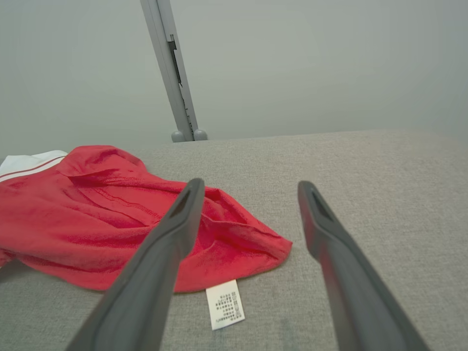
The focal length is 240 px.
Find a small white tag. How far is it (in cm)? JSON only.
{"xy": [223, 298], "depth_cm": 18.7}
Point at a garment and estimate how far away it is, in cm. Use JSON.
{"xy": [64, 214], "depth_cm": 22.0}
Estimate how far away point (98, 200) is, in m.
0.264
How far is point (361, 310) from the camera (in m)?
0.061
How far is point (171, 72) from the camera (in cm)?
62.9
